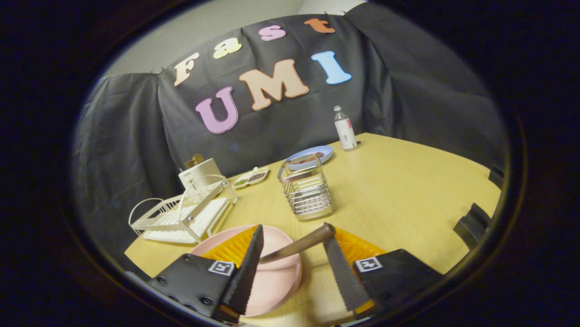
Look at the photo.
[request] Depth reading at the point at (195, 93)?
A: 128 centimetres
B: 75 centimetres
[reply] B: 75 centimetres
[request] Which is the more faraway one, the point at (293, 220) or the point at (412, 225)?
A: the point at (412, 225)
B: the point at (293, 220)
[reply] B: the point at (293, 220)
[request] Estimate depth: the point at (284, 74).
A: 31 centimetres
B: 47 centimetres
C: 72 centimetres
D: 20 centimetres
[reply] C: 72 centimetres
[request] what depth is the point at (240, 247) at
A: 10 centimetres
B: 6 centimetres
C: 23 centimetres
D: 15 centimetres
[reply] A: 10 centimetres
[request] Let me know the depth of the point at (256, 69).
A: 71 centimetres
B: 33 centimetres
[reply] A: 71 centimetres
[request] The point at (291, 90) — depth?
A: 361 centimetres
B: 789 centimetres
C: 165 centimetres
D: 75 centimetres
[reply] D: 75 centimetres
